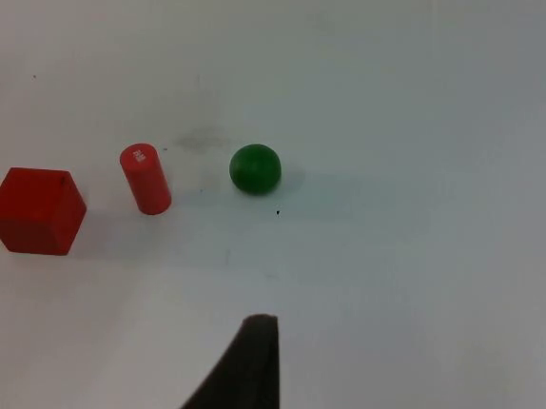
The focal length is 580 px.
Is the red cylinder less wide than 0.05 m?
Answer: Yes.
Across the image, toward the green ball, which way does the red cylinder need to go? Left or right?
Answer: Right.
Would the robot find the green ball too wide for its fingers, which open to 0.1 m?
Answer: No.
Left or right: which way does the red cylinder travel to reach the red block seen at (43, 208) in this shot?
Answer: Left.
